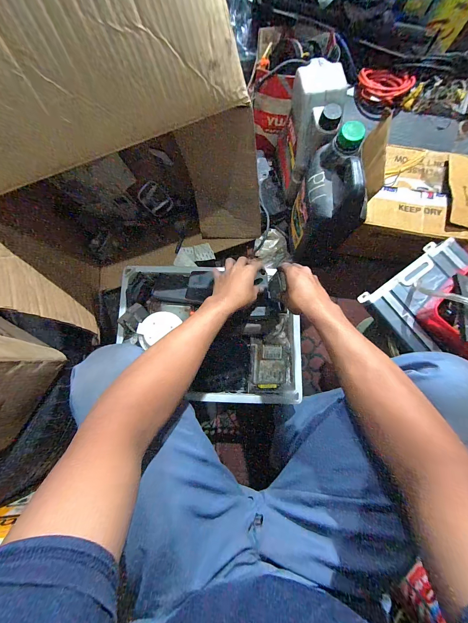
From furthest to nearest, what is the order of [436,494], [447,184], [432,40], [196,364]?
[432,40] → [447,184] → [196,364] → [436,494]

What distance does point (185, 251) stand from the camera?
70.0 cm

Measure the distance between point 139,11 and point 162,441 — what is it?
1.789 feet

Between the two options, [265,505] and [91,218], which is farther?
[91,218]

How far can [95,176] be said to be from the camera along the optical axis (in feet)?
1.990

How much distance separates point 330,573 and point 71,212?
33.20 inches

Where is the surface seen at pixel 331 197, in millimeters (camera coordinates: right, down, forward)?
(195, -229, 492)

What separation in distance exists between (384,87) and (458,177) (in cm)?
31.9

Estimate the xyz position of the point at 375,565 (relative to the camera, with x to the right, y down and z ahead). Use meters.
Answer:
(0.182, 0.328, 0.309)

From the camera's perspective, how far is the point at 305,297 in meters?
0.405

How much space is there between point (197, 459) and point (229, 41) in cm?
60.9

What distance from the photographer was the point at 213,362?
0.579 meters

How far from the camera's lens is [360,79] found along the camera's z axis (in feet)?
2.179

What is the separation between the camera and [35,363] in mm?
417

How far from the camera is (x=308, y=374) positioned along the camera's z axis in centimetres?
69.6

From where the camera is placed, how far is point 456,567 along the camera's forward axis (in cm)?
19.1

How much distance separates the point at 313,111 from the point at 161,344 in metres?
0.569

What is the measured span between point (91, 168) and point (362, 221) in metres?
0.642

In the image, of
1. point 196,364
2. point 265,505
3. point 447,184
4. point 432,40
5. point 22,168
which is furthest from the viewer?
point 432,40

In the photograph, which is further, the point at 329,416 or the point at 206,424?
the point at 206,424

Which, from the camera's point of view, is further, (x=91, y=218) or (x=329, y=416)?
(x=91, y=218)

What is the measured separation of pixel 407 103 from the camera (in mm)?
661

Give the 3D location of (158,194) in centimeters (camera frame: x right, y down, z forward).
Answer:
(-21.7, -33.4, 70.2)
